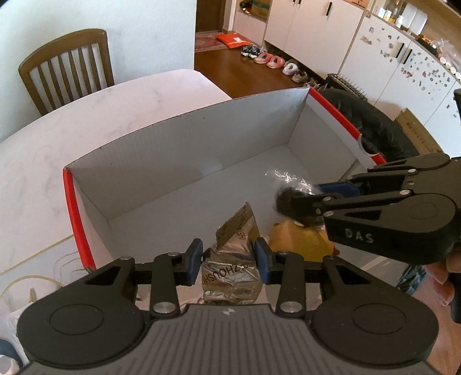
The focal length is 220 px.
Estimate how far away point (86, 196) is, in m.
0.170
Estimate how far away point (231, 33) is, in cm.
223.7
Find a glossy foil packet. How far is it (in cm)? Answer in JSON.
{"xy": [231, 277], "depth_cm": 12.0}
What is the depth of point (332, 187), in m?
0.178
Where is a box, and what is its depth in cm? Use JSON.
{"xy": [162, 186], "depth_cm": 23.4}
